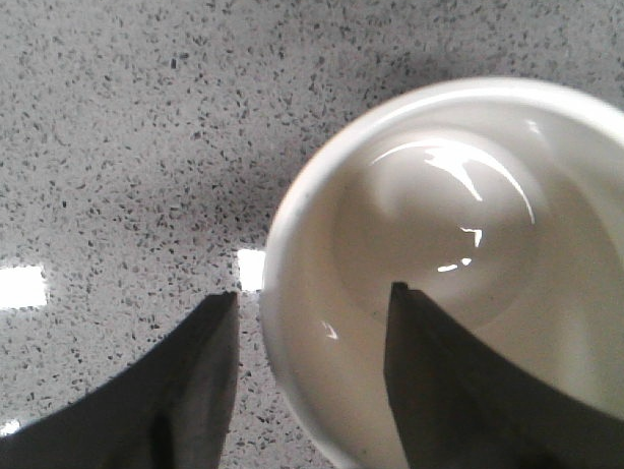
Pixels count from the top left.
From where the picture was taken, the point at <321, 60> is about 185 millimetres away.
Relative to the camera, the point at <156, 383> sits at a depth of 79 millimetres.
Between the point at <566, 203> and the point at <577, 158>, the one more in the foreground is the point at <577, 158>.
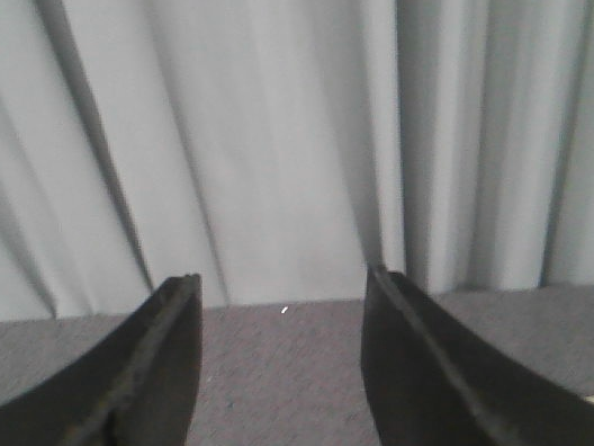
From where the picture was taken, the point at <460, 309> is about 707 millimetres away.
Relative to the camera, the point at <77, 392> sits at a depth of 73 millimetres.
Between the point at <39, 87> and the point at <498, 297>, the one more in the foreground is the point at <39, 87>.
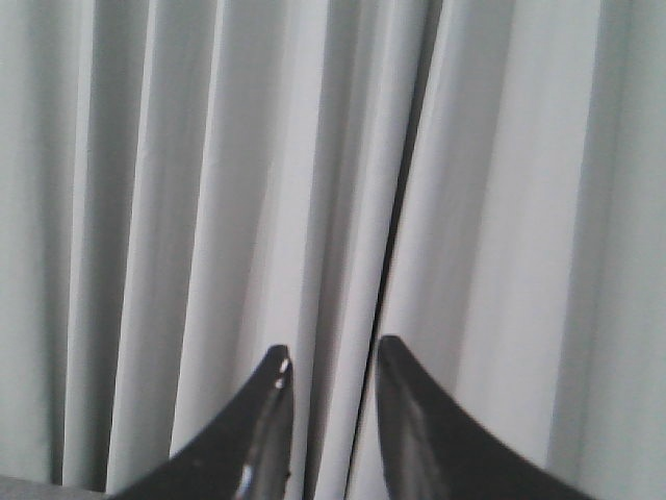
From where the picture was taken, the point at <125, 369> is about 708 millimetres away.
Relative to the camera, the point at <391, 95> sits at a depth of 631 millimetres.
